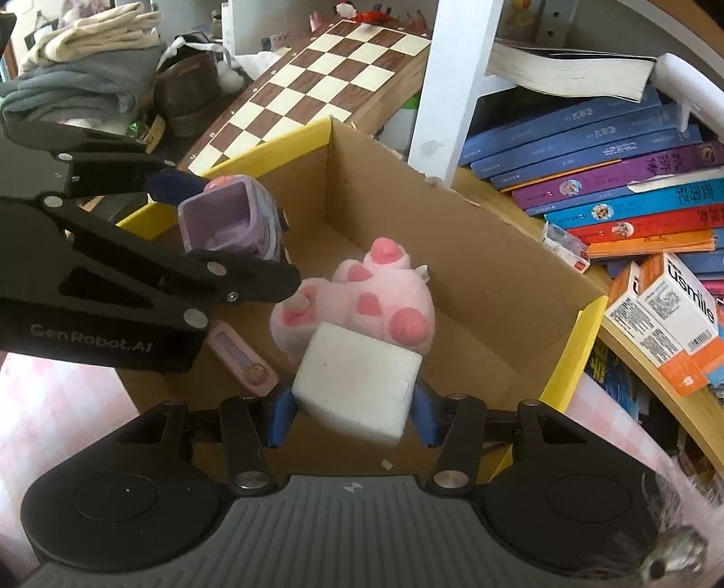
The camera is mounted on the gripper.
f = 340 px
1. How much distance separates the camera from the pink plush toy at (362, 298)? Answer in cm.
20.0 cm
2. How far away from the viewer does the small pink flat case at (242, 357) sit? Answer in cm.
22.7 cm
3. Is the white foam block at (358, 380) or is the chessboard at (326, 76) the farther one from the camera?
The chessboard
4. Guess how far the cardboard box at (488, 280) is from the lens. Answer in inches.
8.7 in
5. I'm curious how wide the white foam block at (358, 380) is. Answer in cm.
4.5 cm
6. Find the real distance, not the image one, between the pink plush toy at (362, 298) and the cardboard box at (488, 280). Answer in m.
0.091 m
